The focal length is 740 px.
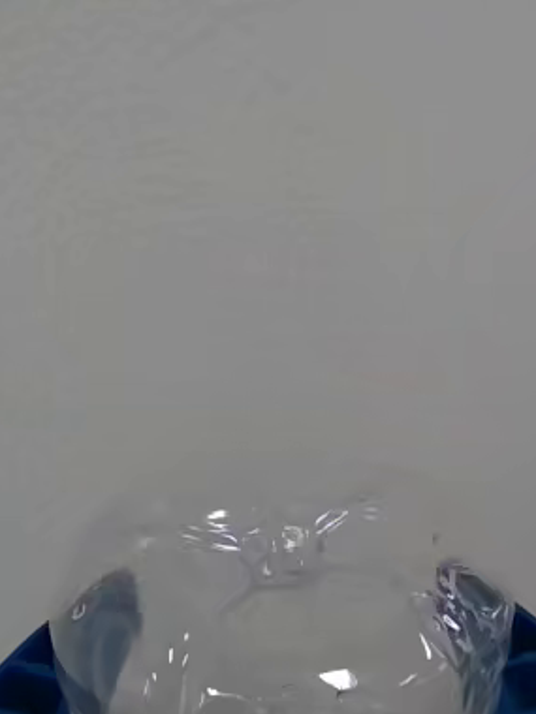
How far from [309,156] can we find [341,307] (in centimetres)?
5.6

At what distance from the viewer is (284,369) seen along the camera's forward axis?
0.937 ft

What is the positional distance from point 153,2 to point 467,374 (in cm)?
17.8

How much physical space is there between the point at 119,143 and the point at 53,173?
25 mm

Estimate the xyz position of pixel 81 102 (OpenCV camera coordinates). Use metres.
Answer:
(-0.063, -0.086, 0.254)

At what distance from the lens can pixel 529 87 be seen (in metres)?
0.272

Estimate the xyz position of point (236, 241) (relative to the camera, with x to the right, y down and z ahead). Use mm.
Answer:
(-11, -42, 270)

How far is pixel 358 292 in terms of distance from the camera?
279 mm

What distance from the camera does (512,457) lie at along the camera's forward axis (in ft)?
1.001

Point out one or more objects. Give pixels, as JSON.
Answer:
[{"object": "crushed clear PET bottle", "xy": [286, 711]}]

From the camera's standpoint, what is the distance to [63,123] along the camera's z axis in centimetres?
25.4

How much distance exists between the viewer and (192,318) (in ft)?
0.902

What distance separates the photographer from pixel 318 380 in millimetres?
289

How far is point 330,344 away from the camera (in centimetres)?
28.4

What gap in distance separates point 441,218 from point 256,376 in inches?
3.61
